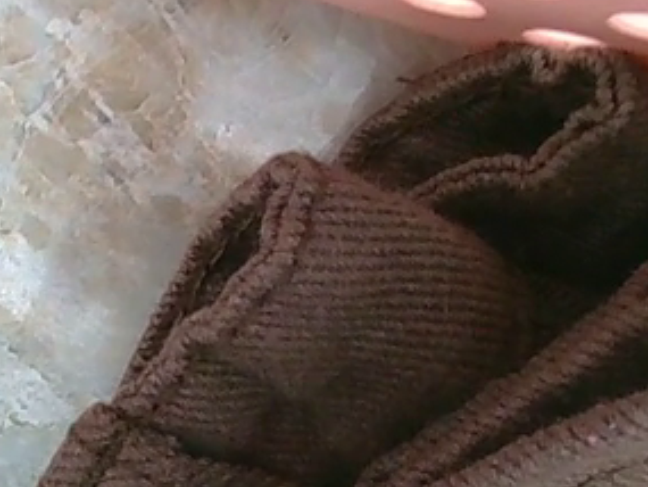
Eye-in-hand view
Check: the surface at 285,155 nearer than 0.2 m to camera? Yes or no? Yes.
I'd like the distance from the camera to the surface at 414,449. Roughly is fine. 0.09 m.
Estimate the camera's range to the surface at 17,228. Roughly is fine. 0.10 m.
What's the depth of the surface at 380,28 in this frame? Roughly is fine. 0.11 m.
